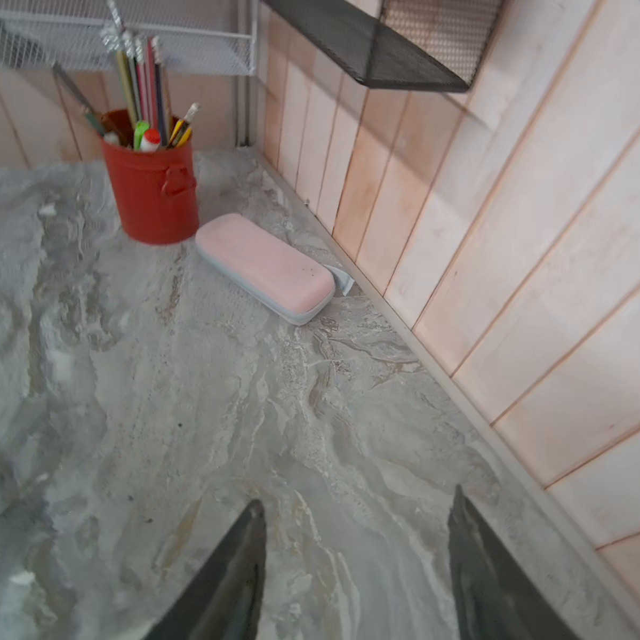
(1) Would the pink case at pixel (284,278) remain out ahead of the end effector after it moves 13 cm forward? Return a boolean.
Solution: true
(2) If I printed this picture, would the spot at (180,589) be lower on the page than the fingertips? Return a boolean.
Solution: true
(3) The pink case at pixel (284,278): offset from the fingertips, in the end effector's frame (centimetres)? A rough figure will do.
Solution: left by 9 cm, then down by 6 cm, then forward by 32 cm
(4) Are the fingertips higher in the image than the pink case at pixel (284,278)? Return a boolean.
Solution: false
